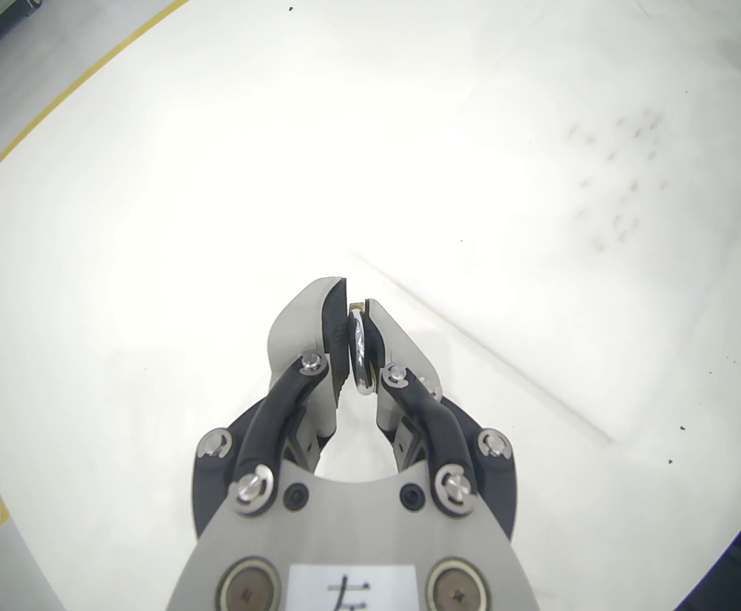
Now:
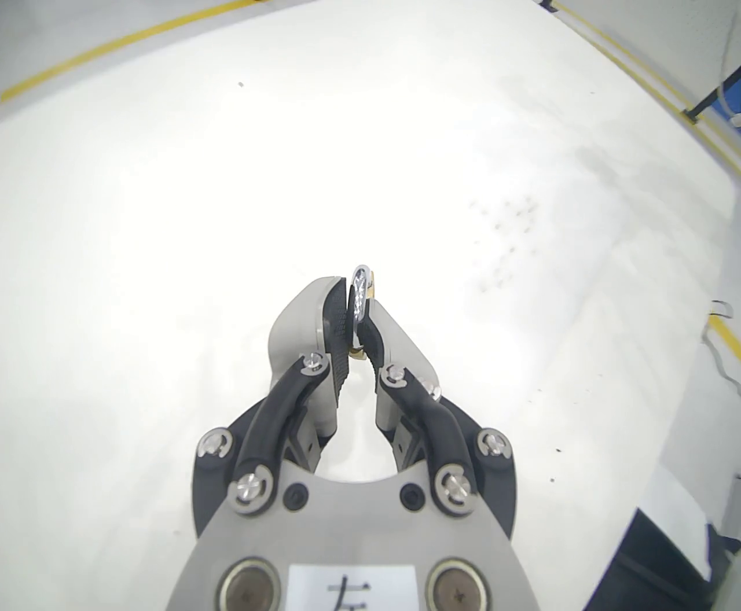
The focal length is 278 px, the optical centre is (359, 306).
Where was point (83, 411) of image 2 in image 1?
[173, 362]
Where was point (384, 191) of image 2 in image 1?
[468, 106]
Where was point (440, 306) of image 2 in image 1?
[543, 248]
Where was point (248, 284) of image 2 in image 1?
[314, 233]
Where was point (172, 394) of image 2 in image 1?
[249, 347]
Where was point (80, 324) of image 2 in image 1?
[163, 281]
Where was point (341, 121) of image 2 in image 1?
[410, 25]
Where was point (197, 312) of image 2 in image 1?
[266, 265]
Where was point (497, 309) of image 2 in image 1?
[620, 251]
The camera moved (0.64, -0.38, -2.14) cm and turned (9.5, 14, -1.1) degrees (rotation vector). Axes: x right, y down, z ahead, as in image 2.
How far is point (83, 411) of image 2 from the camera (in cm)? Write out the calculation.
In image 1: (173, 362)
Lens distortion: too large to triangulate
Estimated depth ≈ 15.5 cm
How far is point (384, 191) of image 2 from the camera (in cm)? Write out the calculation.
In image 1: (468, 106)
Lens distortion: too large to triangulate
Estimated depth ≈ 23.9 cm
